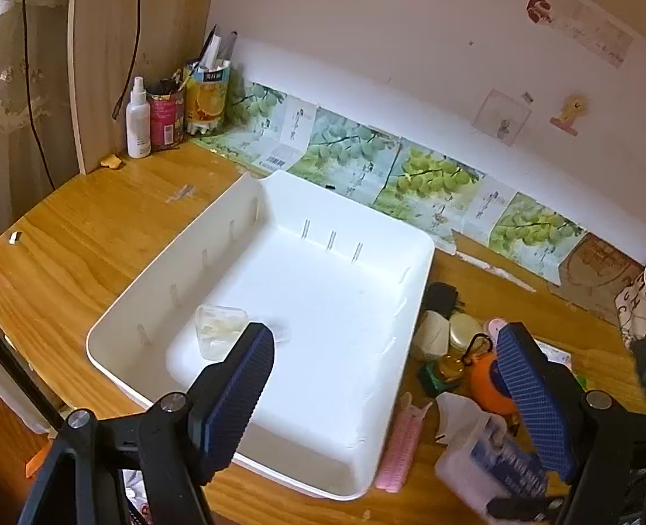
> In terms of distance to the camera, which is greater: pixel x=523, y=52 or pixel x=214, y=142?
pixel x=214, y=142
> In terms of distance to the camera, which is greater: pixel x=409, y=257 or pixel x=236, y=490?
pixel x=409, y=257
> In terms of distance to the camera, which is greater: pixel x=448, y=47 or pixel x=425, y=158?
pixel x=425, y=158
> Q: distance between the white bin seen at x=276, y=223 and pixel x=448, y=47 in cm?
35.2
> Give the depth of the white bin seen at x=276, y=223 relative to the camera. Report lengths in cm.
48.4
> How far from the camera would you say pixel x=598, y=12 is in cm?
28.9
